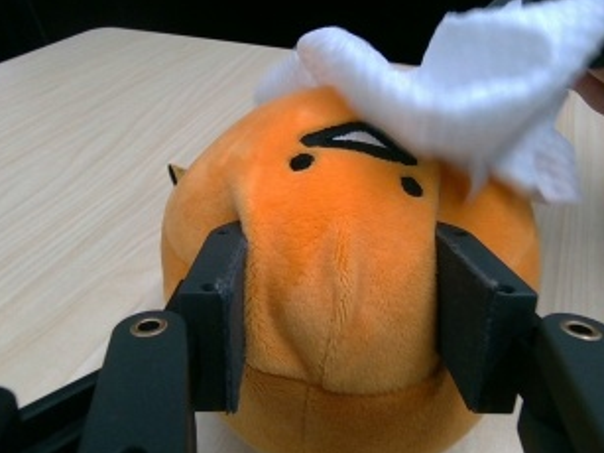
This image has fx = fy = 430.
Range to the spot at pixel [16, 144]? 31.9 centimetres
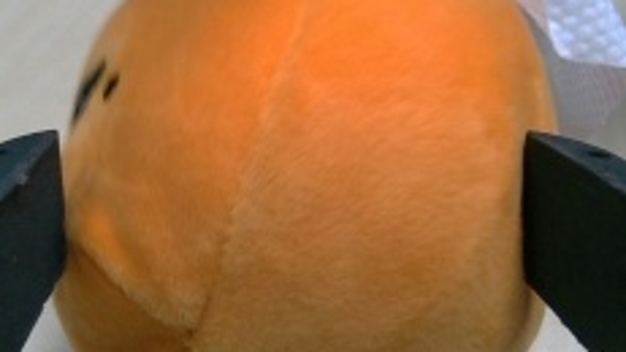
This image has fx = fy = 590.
Range to the spot at pixel [182, 85]? 9.6 centimetres
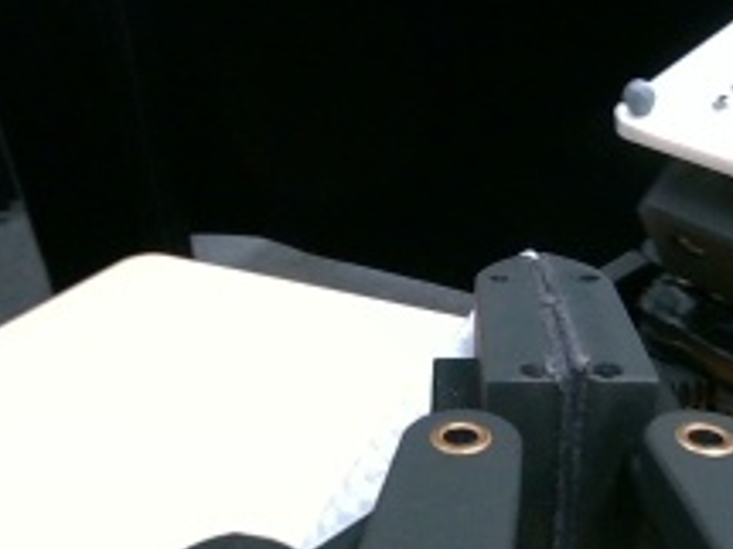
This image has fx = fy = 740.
Range to the spot at pixel [434, 434]? 7.1 centimetres
